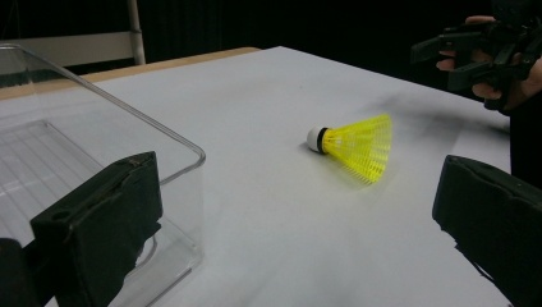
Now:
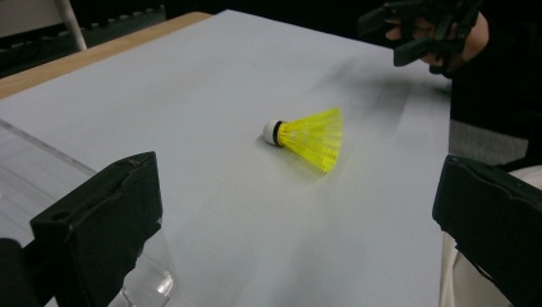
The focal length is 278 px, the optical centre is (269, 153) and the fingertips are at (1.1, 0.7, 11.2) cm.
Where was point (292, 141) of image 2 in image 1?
[337, 146]
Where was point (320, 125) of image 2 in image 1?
[367, 136]
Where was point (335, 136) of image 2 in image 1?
[382, 149]
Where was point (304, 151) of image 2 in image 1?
[349, 159]
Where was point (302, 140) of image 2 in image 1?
[347, 147]
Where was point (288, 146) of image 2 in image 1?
[332, 153]
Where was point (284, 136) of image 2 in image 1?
[329, 141]
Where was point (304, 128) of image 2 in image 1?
[350, 135]
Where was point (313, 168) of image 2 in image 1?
[358, 177]
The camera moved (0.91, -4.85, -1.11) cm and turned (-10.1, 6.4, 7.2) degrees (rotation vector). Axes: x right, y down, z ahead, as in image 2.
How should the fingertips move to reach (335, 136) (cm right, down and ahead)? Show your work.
Same point in image 1: (382, 149)
Lens distortion: small
Without the rotation = (382, 149) rotated by (10.1, -6.4, -7.2) degrees = (345, 88)
Parallax in y = 88 - 136 = -48 px
Pixels from centre = 88 - 153 = -65 px
Depth = (focal length * move down - pixels from centre * move ahead) / parallax = (278 * (-4.85) - (-65) * (-1.11)) / (-48) = (-1348.3 - 72.15) / (-48) = -1420.45 / (-48) = 29.6 cm
Right of the camera = (x - centre x) * depth / focal length = (335 - 269) * 29.6 / 278 = 7.0 cm
Down from the camera = (y - centre y) * depth / focal length = (136 - 153) * 29.6 / 278 = -1.8 cm
From the fingertips = (right, down, depth) - fingertips = (7.0, -1.8, 29.6) - (1.1, 0.7, 11.2) = (5.9, -2.5, 18.4) cm
Would the fingertips close on that exact spot? no
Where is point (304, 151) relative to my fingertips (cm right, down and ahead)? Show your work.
Same point in image 1: (349, 159)
Lens distortion: small
Without the rotation = (349, 159) rotated by (10.1, -6.4, -7.2) degrees = (314, 102)
Parallax in y = 102 - 151 = -49 px
Pixels from centre = 102 - 153 = -51 px
Depth = (focal length * move down - pixels from centre * move ahead) / parallax = (278 * (-4.85) - (-51) * (-1.11)) / (-49) = (-1348.3 - 56.61) / (-49) = -1404.91 / (-49) = 28.7 cm
Right of the camera = (x - centre x) * depth / focal length = (304 - 269) * 28.7 / 278 = 3.6 cm
Down from the camera = (y - centre y) * depth / focal length = (151 - 153) * 28.7 / 278 = -0.2 cm
From the fingertips = (right, down, depth) - fingertips = (3.6, -0.2, 28.7) - (1.1, 0.7, 11.2) = (2.5, -0.9, 17.5) cm
Would the fingertips close on that exact spot? no
